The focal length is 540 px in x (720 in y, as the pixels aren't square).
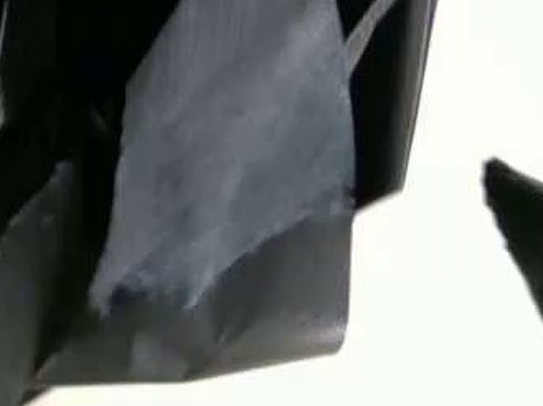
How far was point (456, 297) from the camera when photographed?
0.383m

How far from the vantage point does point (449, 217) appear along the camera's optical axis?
35.8 centimetres

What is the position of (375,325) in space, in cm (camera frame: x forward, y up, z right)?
(36.9, -6.2, 6.9)

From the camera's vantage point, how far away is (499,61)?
33.1 cm

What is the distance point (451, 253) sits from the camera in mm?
368

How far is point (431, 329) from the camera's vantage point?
385mm

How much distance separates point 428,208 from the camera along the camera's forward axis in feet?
1.149

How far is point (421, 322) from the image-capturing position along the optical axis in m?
0.380

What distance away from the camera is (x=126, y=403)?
0.330 metres

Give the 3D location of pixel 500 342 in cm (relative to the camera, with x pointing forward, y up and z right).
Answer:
(41.0, -7.6, 16.8)

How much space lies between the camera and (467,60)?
0.324m
